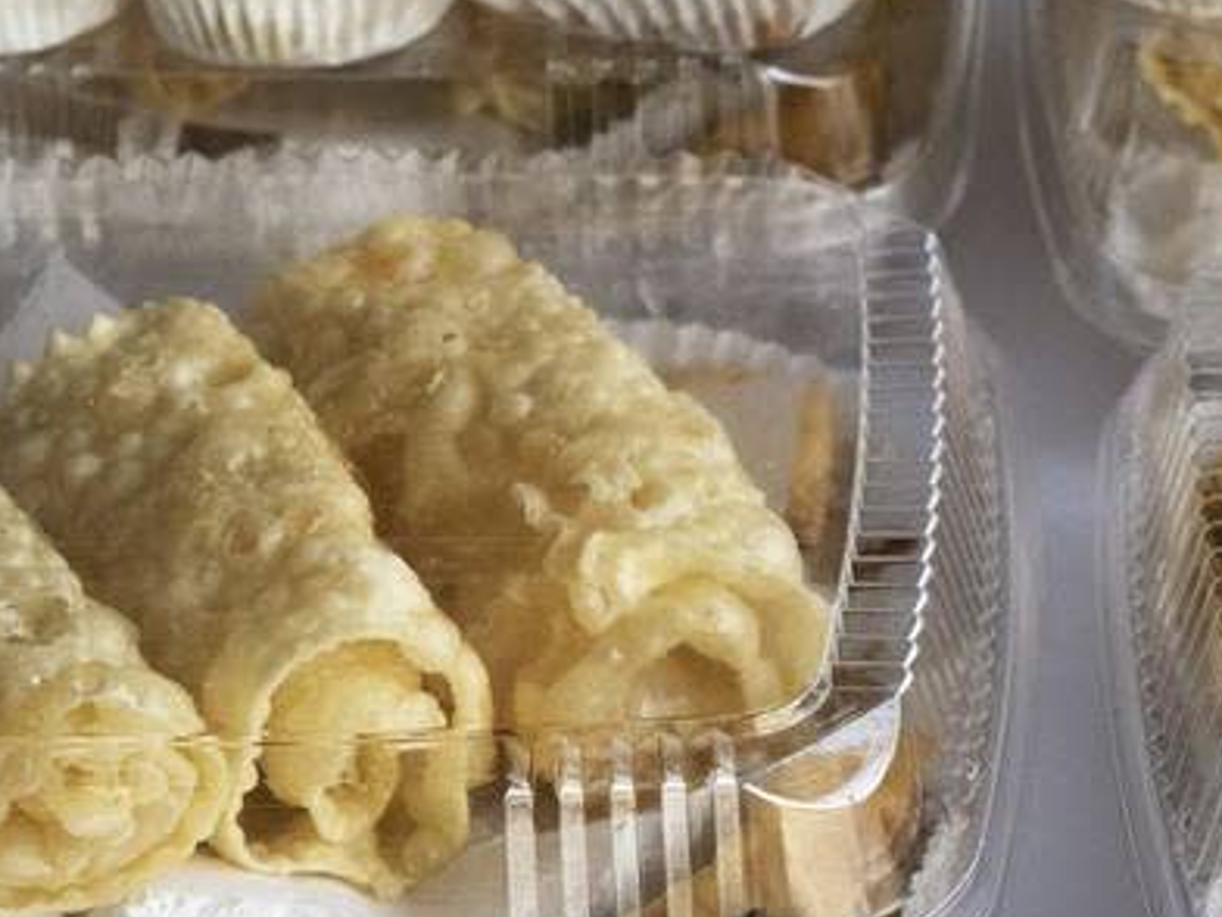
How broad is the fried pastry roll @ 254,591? 3.8 centimetres.
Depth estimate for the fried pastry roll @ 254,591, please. 85.5 centimetres.
